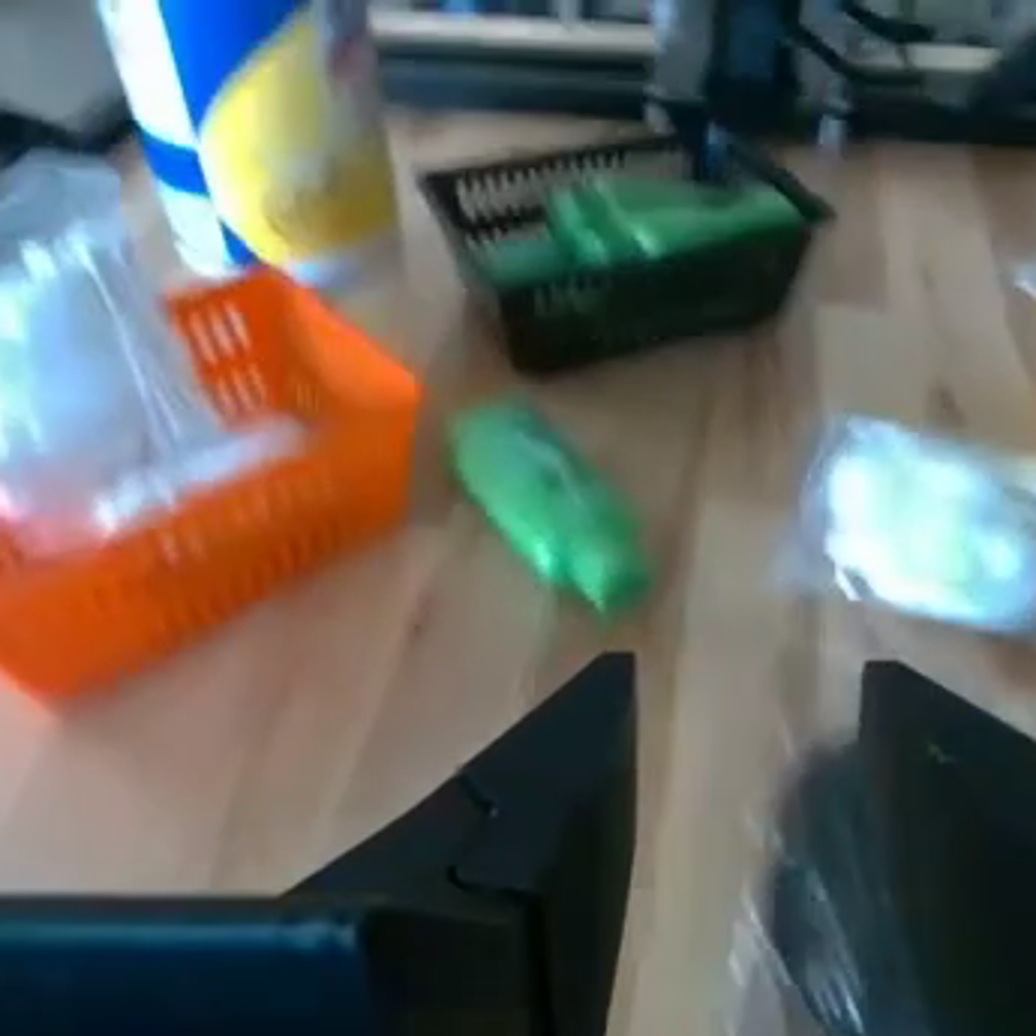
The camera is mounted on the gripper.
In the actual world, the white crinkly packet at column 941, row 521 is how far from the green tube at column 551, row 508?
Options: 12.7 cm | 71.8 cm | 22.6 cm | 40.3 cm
12.7 cm

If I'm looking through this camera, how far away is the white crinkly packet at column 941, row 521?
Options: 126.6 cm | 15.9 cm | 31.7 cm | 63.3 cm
31.7 cm

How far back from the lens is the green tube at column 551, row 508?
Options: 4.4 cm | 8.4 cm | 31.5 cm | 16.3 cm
31.5 cm

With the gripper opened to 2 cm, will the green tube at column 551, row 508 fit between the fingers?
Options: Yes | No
No

